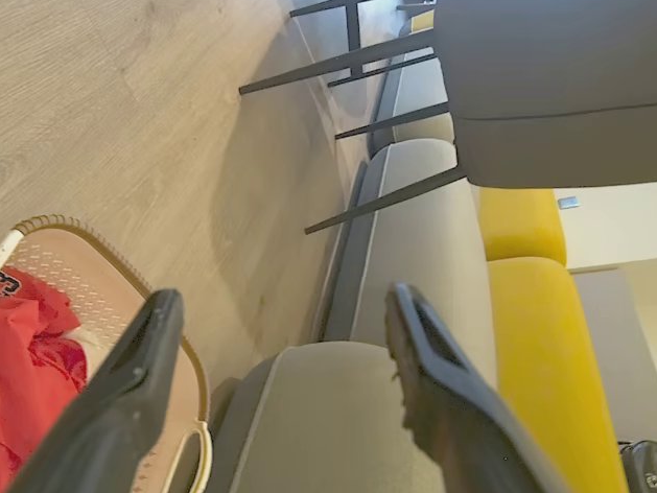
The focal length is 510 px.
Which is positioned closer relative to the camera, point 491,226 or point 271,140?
point 271,140

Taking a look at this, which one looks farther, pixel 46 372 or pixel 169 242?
pixel 169 242

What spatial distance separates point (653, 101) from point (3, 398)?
1006mm

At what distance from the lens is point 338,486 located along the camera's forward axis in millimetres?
607

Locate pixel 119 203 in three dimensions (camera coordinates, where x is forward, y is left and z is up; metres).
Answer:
(0.681, 0.289, 0.061)

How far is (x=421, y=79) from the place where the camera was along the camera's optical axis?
2.173 meters

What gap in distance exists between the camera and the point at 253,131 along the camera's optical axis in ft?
3.562

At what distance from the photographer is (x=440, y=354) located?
3.59 inches

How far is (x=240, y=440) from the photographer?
2.275 feet

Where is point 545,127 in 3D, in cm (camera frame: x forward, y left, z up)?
(97.0, -40.4, 22.4)

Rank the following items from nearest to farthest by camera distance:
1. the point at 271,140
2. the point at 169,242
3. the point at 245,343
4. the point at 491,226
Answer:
the point at 169,242, the point at 245,343, the point at 271,140, the point at 491,226

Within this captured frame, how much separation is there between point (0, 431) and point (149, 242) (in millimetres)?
360

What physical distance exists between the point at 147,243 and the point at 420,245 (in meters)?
0.823

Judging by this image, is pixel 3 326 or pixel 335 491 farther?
pixel 335 491

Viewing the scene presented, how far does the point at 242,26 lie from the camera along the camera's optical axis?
1.103 metres

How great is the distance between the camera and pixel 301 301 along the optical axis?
118.5cm

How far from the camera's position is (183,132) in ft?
2.773

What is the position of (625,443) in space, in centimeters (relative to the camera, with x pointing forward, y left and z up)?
(179.1, -101.0, -67.3)

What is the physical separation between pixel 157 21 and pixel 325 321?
0.791 m

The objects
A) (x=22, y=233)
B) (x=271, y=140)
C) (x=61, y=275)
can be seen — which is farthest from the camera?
(x=271, y=140)

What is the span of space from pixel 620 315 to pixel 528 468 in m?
2.425

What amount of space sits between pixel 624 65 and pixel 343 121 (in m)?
0.956

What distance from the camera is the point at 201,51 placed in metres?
0.930
